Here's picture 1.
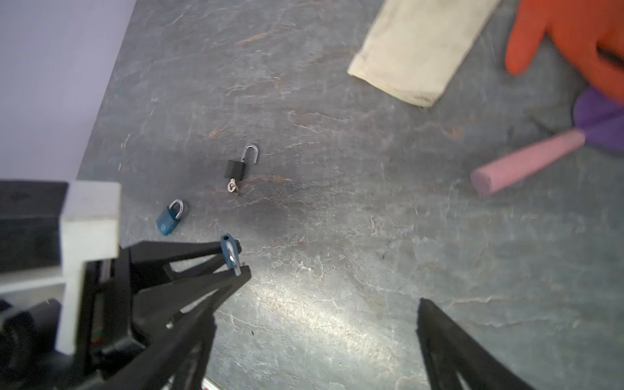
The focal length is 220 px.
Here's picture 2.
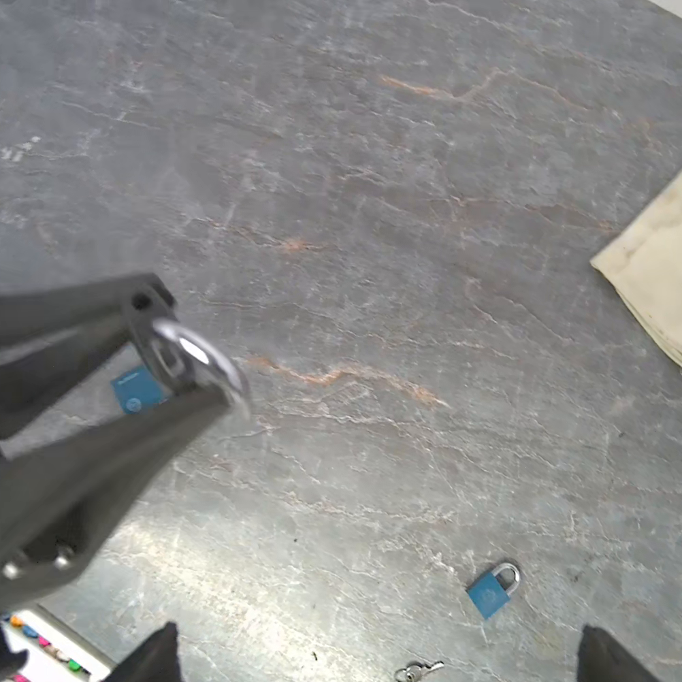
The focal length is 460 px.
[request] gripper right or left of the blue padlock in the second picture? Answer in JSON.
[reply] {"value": "left"}
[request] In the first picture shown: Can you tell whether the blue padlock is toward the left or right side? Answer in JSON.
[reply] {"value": "left"}
